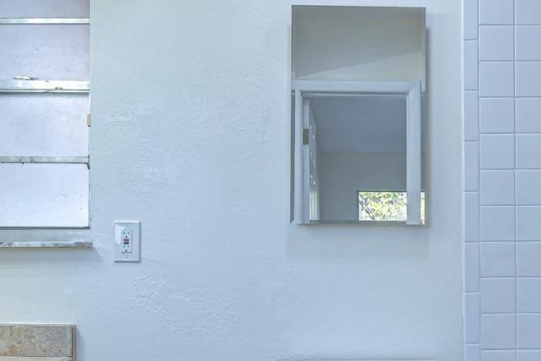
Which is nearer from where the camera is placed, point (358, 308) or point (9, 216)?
point (358, 308)

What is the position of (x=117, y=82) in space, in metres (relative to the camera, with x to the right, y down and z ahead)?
(-0.44, -0.28, 1.85)

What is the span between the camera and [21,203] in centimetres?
193

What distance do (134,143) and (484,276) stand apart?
1.13m

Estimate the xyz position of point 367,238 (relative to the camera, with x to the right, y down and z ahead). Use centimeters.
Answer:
(30, 18, 166)

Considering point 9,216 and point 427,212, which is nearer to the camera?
point 427,212

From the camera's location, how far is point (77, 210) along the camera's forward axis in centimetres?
189

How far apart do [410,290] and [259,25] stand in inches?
36.5

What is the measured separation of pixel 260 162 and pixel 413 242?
0.52 meters

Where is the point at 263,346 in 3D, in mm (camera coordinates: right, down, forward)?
(-13, 502, 1667)

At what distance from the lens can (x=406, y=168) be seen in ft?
5.44

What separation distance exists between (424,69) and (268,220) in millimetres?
653

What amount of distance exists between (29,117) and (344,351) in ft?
4.04

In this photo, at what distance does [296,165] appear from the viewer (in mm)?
1709

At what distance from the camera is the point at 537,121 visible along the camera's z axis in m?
1.60

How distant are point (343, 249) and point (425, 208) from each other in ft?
0.90

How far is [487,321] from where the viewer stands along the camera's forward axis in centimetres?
155

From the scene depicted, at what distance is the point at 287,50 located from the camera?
177 centimetres

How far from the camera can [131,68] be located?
6.07ft

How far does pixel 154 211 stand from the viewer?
178cm
